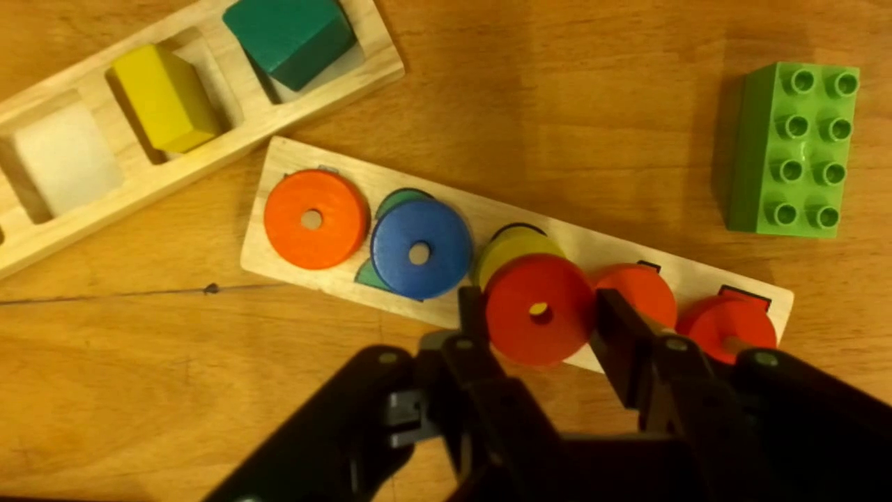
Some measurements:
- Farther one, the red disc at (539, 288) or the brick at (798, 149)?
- The brick is the more distant one.
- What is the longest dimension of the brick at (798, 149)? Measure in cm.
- I'd guess 6.3 centimeters.
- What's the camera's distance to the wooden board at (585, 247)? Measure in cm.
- The camera is 20.8 centimeters from the wooden board at (585, 247).
